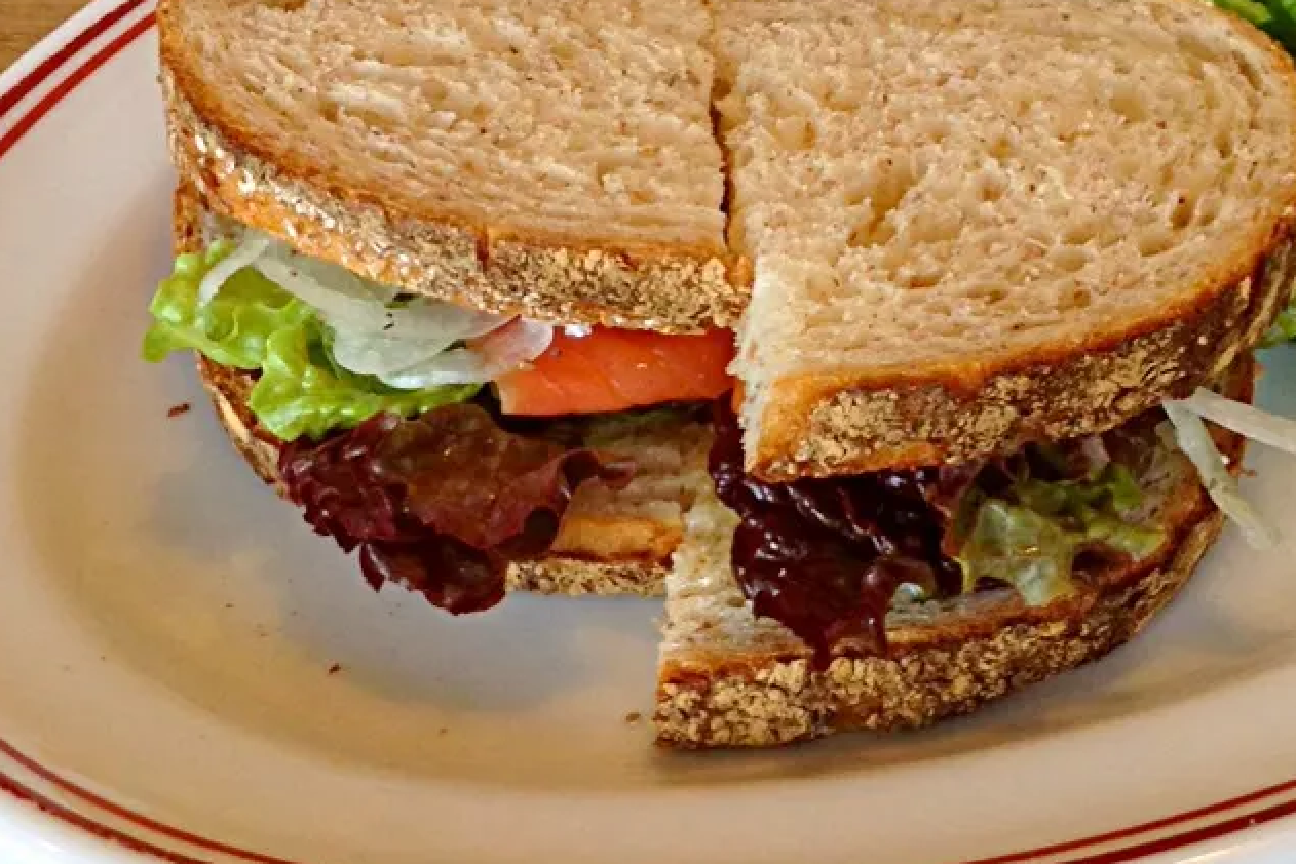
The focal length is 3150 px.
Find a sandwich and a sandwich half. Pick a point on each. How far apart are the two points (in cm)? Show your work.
Sandwich: at (730, 284), depth ≈ 44.3 cm
Sandwich half: at (976, 339), depth ≈ 43.0 cm
Difference across the image ≈ 3.4 cm
Depth difference = 44.3 - 43.0 = 1.3 cm
Distance = sqrt(difference across the image^2 + depth difference^2) = sqrt(3.4^2 + 1.3^2) = 3.6 cm
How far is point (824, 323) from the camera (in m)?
0.43
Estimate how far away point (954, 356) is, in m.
0.43
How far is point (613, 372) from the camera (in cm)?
45.6
